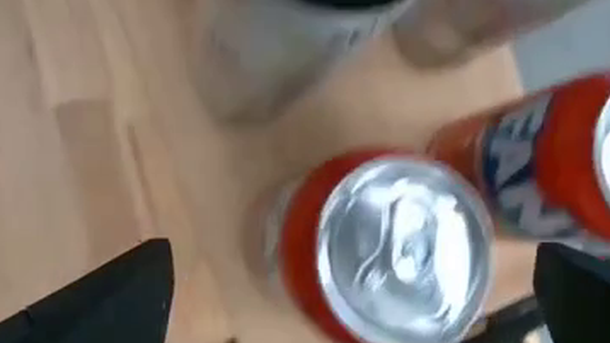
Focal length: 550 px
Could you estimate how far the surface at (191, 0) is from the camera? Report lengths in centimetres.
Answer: approx. 26.8 centimetres
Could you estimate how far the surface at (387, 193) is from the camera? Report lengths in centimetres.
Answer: approx. 15.5 centimetres
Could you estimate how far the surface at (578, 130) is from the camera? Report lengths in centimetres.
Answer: approx. 18.3 centimetres
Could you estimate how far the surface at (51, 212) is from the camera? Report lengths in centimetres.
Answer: approx. 38.2 centimetres
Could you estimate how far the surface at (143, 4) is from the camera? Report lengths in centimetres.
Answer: approx. 26.3 centimetres
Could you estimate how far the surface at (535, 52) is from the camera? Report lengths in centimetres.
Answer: approx. 152.0 centimetres
